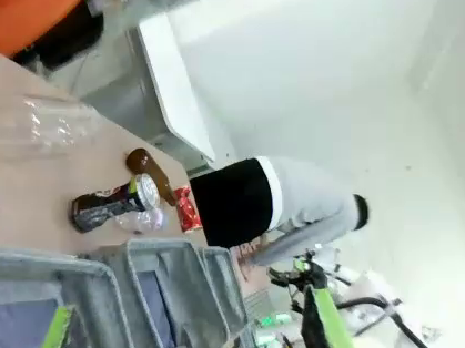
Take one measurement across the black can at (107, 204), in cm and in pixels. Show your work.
Actual size ≈ 13.8 cm
Endpoints: (69, 218), (155, 188)
Size in pixels = √((155 − 69)² + (218 − 188)²) = 91 px
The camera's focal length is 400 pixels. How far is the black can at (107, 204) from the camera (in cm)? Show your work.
Depth = focal length × actual size / size in pixels = 400 × 13.8 / 91 = 60.7 cm
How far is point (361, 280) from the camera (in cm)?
107.4
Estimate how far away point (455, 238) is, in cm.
293.6
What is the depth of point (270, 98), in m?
2.951
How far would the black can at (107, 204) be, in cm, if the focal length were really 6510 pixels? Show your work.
Depth = focal length × actual size / size in pixels = 6510 × 13.8 / 91 = 987.2 cm
